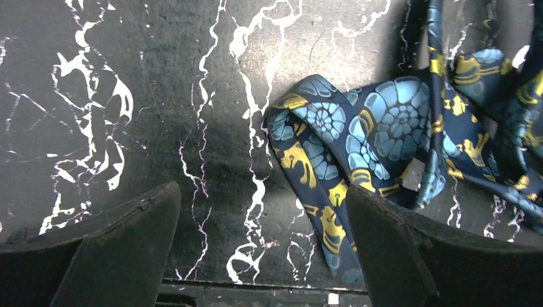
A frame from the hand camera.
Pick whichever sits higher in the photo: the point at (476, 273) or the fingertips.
In the photo, the fingertips appear higher than the point at (476, 273).
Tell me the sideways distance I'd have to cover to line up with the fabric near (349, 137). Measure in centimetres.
Maybe 5.5 cm right.
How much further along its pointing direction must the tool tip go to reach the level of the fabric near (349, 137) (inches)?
Estimated 1.5 in.
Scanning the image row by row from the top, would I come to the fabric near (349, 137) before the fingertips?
Yes.
